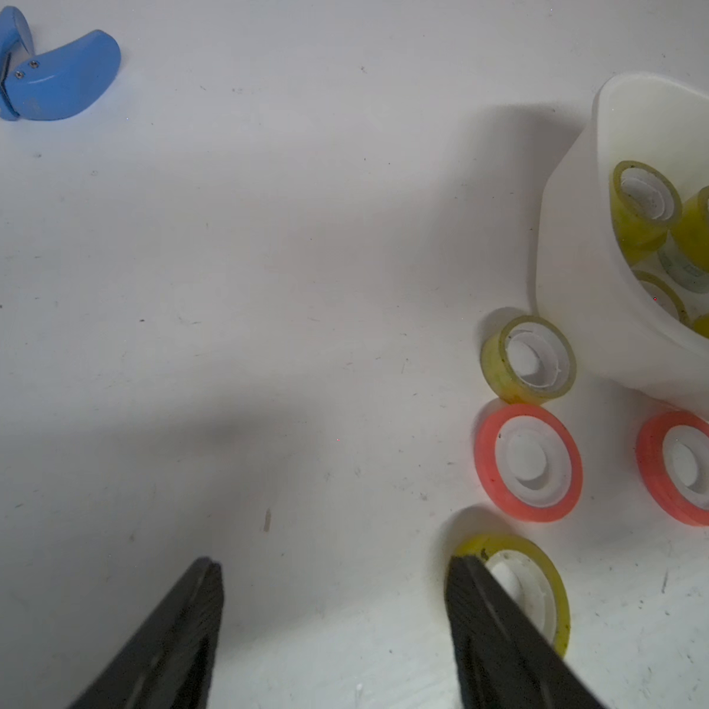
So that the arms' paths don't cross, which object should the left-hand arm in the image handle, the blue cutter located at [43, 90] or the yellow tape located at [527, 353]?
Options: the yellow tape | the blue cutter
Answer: the blue cutter
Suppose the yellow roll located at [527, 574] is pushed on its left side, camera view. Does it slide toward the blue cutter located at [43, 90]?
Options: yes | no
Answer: no
